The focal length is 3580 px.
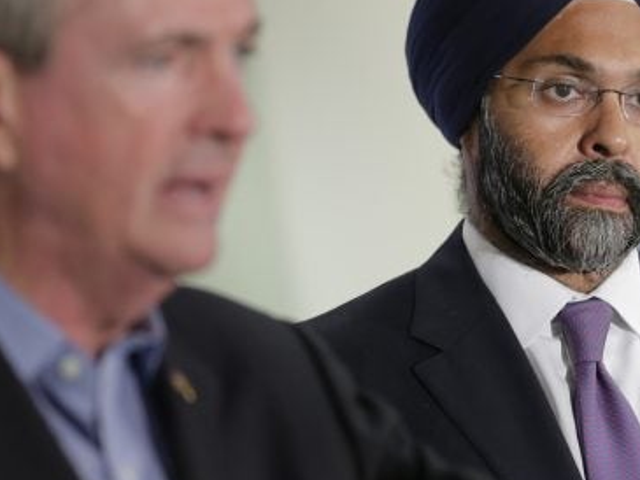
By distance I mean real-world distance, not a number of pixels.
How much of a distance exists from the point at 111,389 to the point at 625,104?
1895 millimetres

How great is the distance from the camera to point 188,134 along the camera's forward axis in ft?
7.22

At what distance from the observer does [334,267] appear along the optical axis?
7380 mm

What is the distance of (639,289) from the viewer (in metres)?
4.14

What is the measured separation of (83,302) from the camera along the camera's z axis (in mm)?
2300

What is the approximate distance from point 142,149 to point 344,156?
16.9 feet

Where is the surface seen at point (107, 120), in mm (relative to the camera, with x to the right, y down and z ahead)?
(-129, -73, 2171)

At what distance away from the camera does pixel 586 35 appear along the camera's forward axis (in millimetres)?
4168

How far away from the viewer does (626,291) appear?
4100 mm

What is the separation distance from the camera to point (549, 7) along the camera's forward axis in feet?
13.6

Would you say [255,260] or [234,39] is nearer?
[234,39]

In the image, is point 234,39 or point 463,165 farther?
point 463,165

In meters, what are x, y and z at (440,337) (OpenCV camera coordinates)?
(0.14, 0.11, 4.07)

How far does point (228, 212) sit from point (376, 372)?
3.23 meters

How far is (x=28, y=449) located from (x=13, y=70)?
235 millimetres

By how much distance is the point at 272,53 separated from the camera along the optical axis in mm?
7337

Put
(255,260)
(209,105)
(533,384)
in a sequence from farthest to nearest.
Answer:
(255,260)
(533,384)
(209,105)

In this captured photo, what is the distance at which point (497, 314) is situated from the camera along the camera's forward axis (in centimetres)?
409

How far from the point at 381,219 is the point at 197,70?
5.17 meters

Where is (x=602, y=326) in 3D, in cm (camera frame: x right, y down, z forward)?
(32, 10, 403)

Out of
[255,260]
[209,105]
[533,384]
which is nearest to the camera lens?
[209,105]

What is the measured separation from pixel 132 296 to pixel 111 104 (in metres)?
0.16
